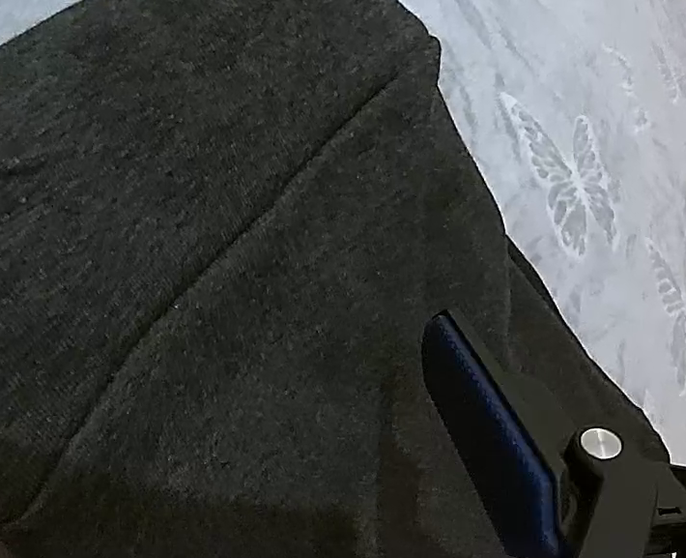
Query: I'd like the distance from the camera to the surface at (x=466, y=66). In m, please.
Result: 0.252
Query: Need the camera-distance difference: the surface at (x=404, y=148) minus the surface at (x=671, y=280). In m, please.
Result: -0.256
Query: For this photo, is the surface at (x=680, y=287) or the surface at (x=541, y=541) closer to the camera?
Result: surface at (x=541, y=541)
